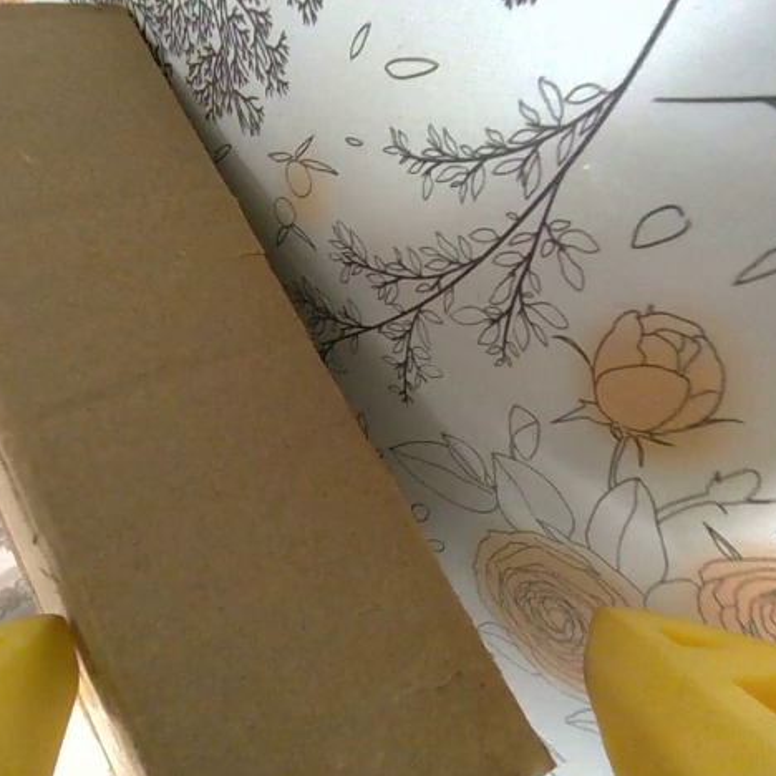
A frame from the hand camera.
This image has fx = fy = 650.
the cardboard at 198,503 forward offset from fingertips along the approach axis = 1 centimeter
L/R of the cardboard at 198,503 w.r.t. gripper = left
